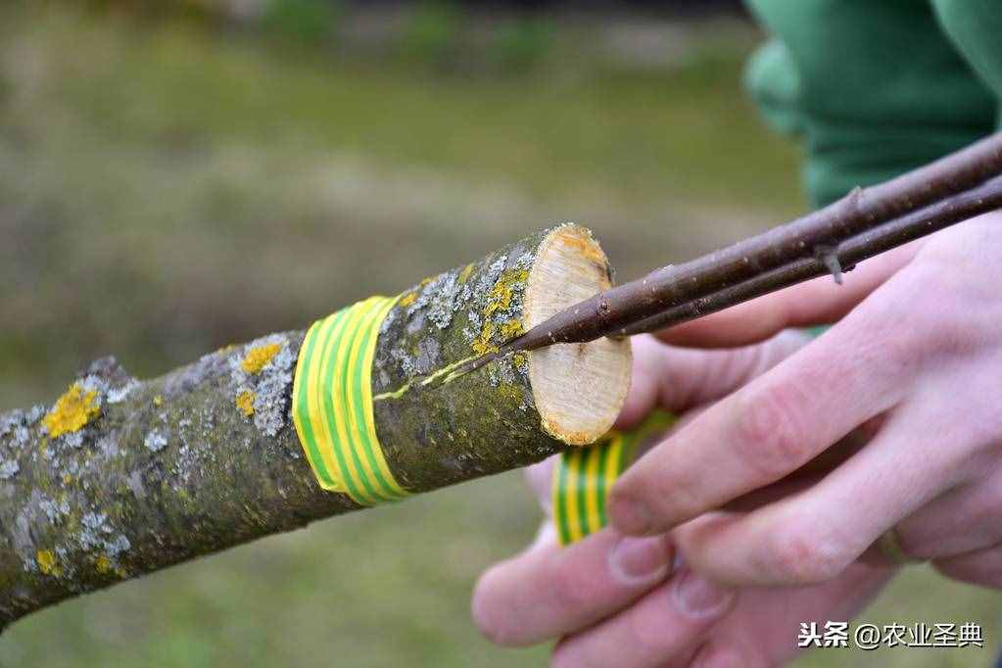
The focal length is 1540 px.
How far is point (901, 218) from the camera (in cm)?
29.4
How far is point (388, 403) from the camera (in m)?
0.317
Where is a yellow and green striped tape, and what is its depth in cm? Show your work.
Pixel: (343, 403)
Edge pixels: (339, 310), (355, 501)
Size in the image = √((355 − 339)² + (501 − 310)²) = 192 px
Actual size ≈ 4.0 cm
Distance from the camera = focal length × actual size / size in the image = 1540 × 4.0 / 192 = 32.1 cm
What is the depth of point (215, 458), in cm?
32.8
